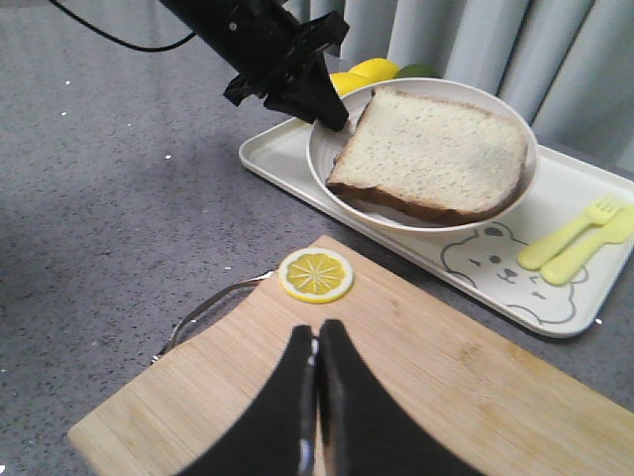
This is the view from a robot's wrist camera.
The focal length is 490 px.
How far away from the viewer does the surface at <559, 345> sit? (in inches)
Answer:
Depth: 14.5 in.
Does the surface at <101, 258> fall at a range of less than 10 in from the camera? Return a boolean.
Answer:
False
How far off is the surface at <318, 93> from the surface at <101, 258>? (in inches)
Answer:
About 9.1 in.
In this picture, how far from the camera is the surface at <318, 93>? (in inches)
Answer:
Somewhere near 16.6 in.
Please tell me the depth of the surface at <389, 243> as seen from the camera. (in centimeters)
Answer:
Roughly 42.7 cm.
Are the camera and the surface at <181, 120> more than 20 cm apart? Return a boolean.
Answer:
True
